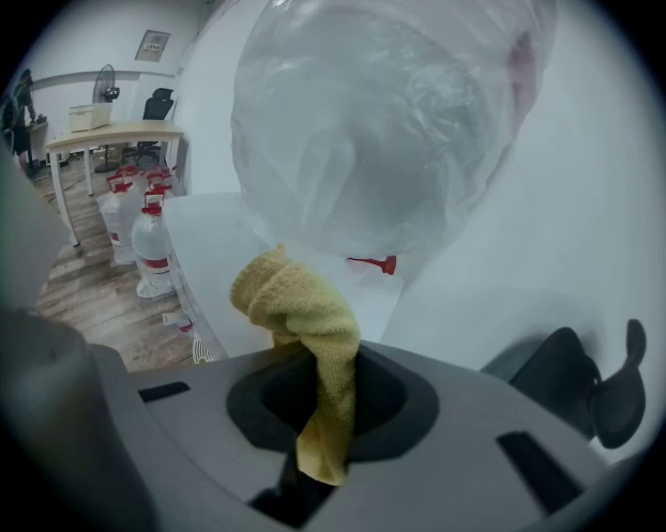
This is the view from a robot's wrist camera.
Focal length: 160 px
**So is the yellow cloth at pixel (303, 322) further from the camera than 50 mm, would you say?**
yes

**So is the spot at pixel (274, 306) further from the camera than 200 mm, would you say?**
no

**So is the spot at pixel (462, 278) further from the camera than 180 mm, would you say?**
yes

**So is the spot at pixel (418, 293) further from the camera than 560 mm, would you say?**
no

